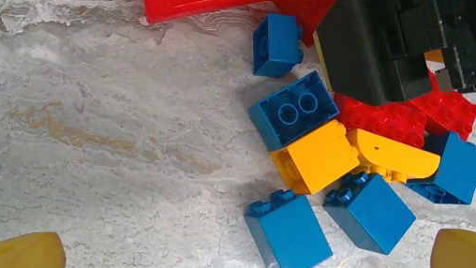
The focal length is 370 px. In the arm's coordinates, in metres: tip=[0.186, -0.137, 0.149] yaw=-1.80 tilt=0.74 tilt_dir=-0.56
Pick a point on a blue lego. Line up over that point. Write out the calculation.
Blue lego: pixel (283, 225)
Spot straight below the gripper: (182, 226)
Gap right in the picture ~ 0.053 m
Gap up in the picture ~ 0.002 m
Picture right, in the arm's axes = (cos(yaw), sin(yaw)) = (cos(-1.80), sin(-1.80)) = (-0.227, -0.974)
Picture up, in the arm's axes = (-sin(yaw), cos(yaw)) = (0.974, -0.227)
Move = gap right * picture right + gap up * picture up = 0.053 * (-0.227, -0.974) + 0.002 * (0.974, -0.227) = (-0.010, -0.052) m
Target = tip + move = (0.186, -0.137) + (-0.010, -0.052) = (0.176, -0.189) m
Length of the move = sqrt((-0.010)**2 + (-0.052)**2) = 0.053 m
Already lined up (within 0.02 m)? 0.053 >= 0.02, so no
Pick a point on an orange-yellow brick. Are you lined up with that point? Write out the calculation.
Orange-yellow brick: pixel (320, 157)
Spot straight below the gripper: (182, 226)
Gap right in the picture ~ 0.077 m
Gap up in the picture ~ 0.041 m
Picture right, in the arm's axes = (cos(yaw), sin(yaw)) = (cos(-1.80), sin(-1.80)) = (-0.227, -0.974)
Picture up, in the arm's axes = (-sin(yaw), cos(yaw)) = (0.974, -0.227)
Move = gap right * picture right + gap up * picture up = 0.077 * (-0.227, -0.974) + 0.041 * (0.974, -0.227) = (0.022, -0.084) m
Target = tip + move = (0.186, -0.137) + (0.022, -0.084) = (0.208, -0.221) m
Length of the move = sqrt(0.022**2 + (-0.084)**2) = 0.087 m
Lined up (within 0.02 m)? 0.087 >= 0.02, so no
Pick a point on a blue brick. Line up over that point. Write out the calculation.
Blue brick: pixel (453, 184)
Spot straight below the gripper: (182, 226)
Gap right in the picture ~ 0.173 m
Gap up in the picture ~ 0.026 m
Picture right, in the arm's axes = (cos(yaw), sin(yaw)) = (cos(-1.80), sin(-1.80)) = (-0.227, -0.974)
Picture up, in the arm's axes = (-sin(yaw), cos(yaw)) = (0.974, -0.227)
Move = gap right * picture right + gap up * picture up = 0.173 * (-0.227, -0.974) + 0.026 * (0.974, -0.227) = (-0.014, -0.174) m
Target = tip + move = (0.186, -0.137) + (-0.014, -0.174) = (0.172, -0.311) m
Length of the move = sqrt((-0.014)**2 + (-0.174)**2) = 0.175 m
Already lined up (within 0.02 m)? 0.175 >= 0.02, so no
